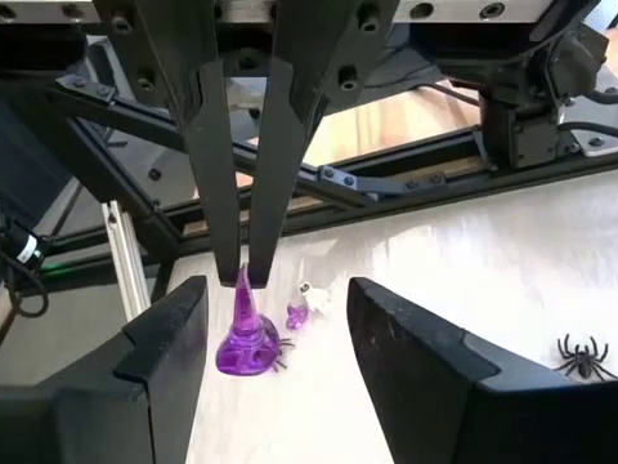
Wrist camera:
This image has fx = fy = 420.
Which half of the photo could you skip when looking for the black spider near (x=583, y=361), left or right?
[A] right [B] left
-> [B]
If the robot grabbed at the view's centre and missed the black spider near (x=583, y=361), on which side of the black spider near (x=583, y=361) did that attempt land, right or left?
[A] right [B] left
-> [B]
